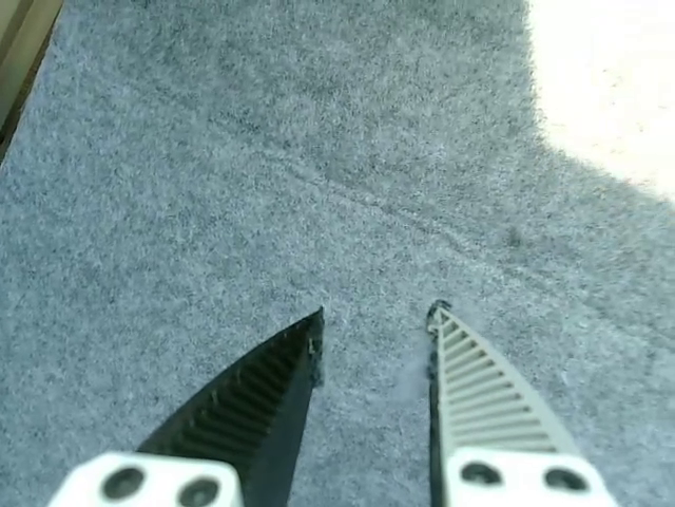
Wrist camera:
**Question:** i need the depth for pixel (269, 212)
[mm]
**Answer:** It's roughly 221 mm from the lens.

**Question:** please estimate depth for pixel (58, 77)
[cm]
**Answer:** Its depth is about 25.5 cm.

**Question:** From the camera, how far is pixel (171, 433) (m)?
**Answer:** 0.087 m from the camera.

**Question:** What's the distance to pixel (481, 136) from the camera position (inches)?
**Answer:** Pixel (481, 136) sits about 7.8 in away.

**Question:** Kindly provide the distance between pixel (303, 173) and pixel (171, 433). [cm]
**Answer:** roughly 14.8 cm

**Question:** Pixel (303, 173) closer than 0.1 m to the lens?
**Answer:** No.

